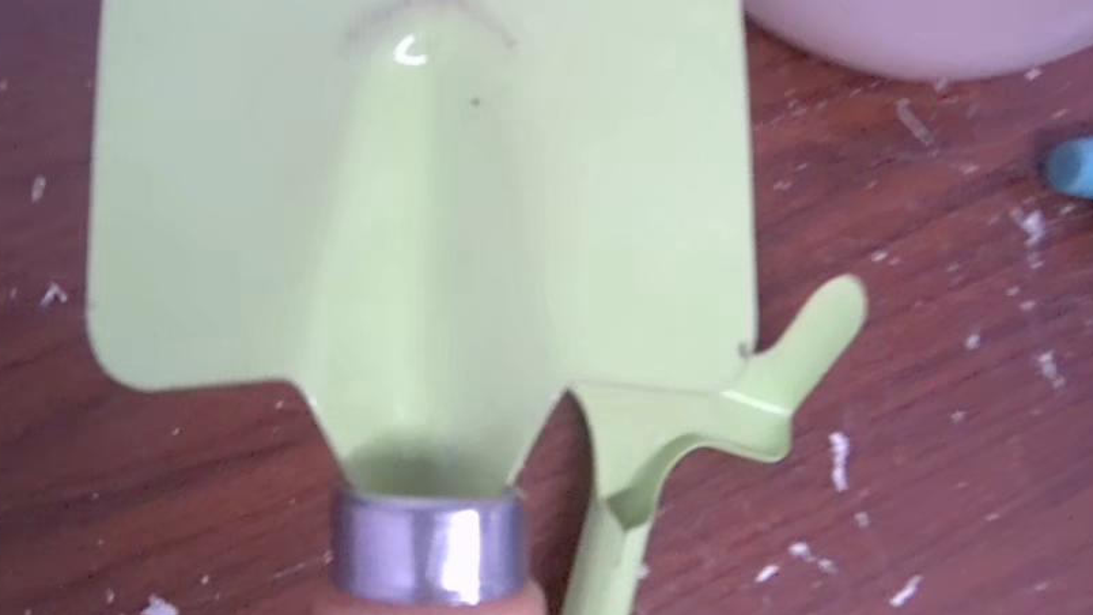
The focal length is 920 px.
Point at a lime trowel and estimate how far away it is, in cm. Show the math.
Location: (419, 185)
Edges: (89, 323), (753, 323)
Apparent size = 753 - 89 = 664 px
Physical size: about 7.5 cm
Depth = focal length * physical size / apparent size = 920 * 7.5 / 664 = 10.4 cm
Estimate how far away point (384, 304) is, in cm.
9.6
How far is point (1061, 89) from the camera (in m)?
0.260
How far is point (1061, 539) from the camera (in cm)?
22.6
